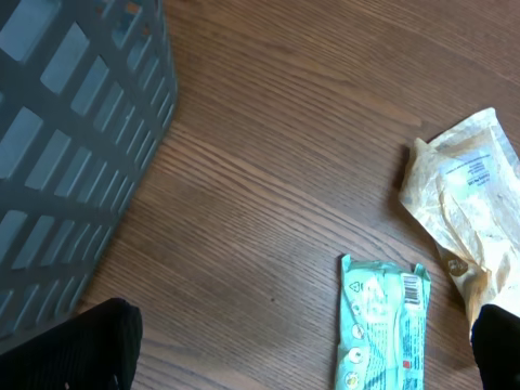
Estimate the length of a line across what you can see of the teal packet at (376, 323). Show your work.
Physical size ≈ 7.0 cm
Edge pixels: (340, 322), (425, 326)
Size in the image = √((425 - 340)² + (326 - 322)²) = 85 px
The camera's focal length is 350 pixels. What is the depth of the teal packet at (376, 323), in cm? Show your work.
Distance from the camera = focal length × physical size / size in the image = 350 × 7.0 / 85 = 28.8 cm
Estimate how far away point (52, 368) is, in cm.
6.7
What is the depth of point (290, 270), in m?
0.313
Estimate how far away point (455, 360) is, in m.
0.314
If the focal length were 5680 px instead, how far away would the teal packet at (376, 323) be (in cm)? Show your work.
Distance from the camera = focal length × physical size / size in the image = 5680 × 7.0 / 85 = 467.8 cm
